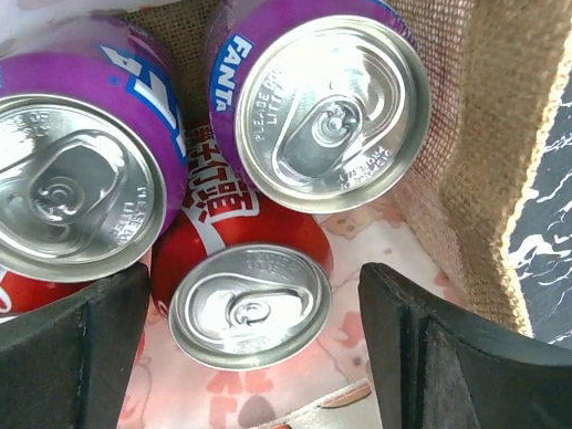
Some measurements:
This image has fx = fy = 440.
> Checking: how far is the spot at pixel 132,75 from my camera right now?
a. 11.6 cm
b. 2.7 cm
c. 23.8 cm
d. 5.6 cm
a. 11.6 cm
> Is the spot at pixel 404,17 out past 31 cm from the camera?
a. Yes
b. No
b. No
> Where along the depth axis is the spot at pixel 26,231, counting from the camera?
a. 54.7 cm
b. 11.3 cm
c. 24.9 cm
b. 11.3 cm
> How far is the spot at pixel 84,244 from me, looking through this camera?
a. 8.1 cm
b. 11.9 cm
b. 11.9 cm
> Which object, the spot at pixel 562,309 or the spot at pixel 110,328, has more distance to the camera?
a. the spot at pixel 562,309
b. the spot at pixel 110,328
a. the spot at pixel 562,309
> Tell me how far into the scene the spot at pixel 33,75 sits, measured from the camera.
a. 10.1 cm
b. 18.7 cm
a. 10.1 cm
